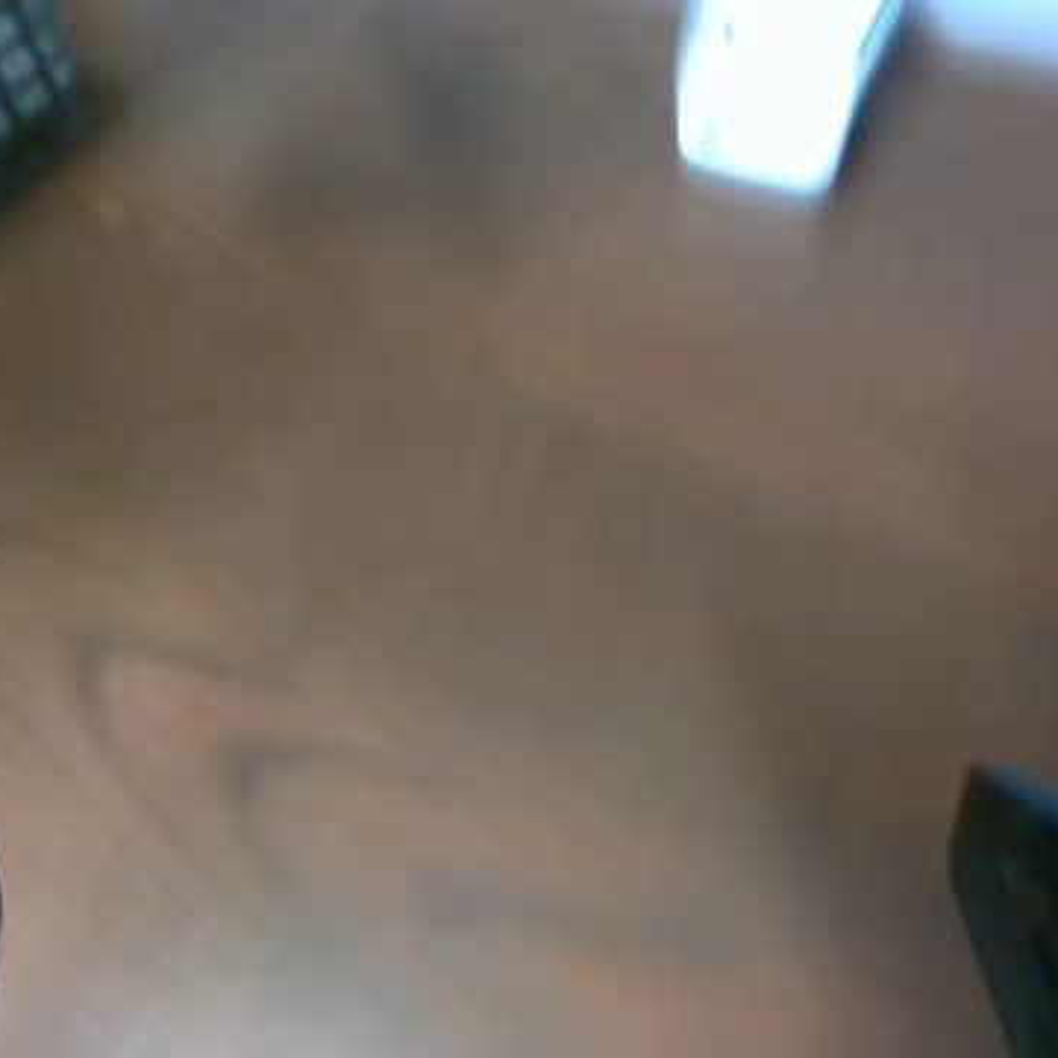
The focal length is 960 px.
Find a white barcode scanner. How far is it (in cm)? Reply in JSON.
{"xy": [783, 57], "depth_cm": 46.4}
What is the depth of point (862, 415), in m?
0.42
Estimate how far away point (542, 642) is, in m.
0.39
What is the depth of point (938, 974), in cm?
30.7
